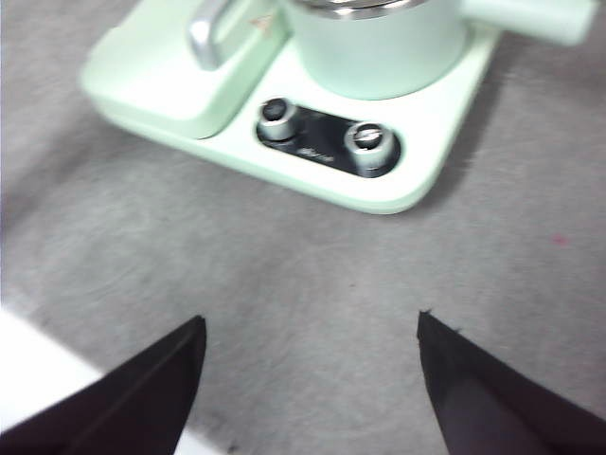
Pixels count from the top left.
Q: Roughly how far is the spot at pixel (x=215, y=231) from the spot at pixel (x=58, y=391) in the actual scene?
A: 187 mm
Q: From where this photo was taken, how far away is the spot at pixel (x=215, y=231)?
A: 403 mm
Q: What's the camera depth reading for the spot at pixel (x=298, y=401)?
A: 317 mm
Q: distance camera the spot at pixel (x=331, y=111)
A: 369 mm
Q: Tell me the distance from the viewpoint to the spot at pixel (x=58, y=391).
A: 362 mm
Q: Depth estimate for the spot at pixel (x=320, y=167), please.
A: 345 mm
